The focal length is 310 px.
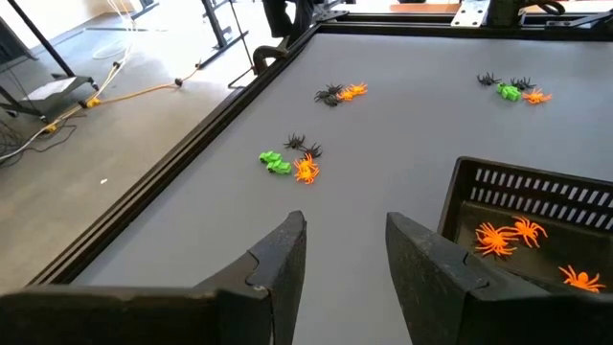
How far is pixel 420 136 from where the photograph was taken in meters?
0.416

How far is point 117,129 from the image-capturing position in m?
2.331

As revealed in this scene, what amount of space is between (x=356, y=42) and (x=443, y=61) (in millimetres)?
190

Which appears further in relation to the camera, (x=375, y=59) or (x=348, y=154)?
(x=375, y=59)

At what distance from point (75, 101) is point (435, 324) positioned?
3.593 m

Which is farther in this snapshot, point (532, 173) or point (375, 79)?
point (375, 79)

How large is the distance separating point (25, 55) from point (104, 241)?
4632 mm

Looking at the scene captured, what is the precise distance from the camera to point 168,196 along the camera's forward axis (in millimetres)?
422

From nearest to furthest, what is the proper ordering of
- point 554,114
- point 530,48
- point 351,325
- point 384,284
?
point 351,325 → point 384,284 → point 554,114 → point 530,48

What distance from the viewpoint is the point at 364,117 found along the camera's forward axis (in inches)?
18.35

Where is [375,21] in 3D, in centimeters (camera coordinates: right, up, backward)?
(14.8, 34.3, -68.8)

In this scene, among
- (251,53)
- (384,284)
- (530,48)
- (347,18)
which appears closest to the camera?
(384,284)

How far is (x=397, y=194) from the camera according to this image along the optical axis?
355mm

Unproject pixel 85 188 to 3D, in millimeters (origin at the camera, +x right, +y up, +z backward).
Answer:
(-1386, -78, -1906)

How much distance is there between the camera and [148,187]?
16.82 inches

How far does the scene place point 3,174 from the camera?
7.166 feet

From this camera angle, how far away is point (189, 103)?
2.394 metres

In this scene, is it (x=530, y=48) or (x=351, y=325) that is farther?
(x=530, y=48)

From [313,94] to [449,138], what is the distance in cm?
23.8

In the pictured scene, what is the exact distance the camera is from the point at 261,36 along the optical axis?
117.25 inches

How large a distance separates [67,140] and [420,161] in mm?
2831

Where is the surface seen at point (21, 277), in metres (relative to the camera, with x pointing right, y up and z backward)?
(-1.407, -0.497, -1.504)

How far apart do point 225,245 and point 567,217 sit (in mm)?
342
